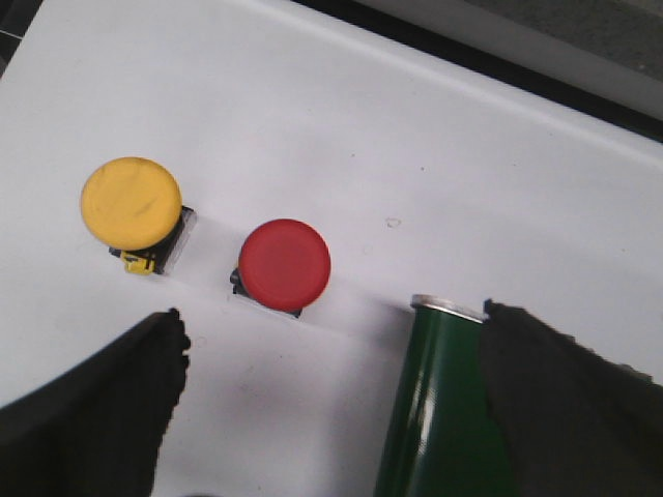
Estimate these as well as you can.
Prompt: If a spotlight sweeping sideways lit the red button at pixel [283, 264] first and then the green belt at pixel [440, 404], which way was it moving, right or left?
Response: Right

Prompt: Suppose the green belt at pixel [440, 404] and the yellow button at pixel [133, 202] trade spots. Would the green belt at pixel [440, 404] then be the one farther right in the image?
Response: No

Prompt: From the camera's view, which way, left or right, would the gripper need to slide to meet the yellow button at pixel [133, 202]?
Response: Left

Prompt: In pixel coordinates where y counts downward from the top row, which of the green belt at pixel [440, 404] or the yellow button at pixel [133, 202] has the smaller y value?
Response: The yellow button

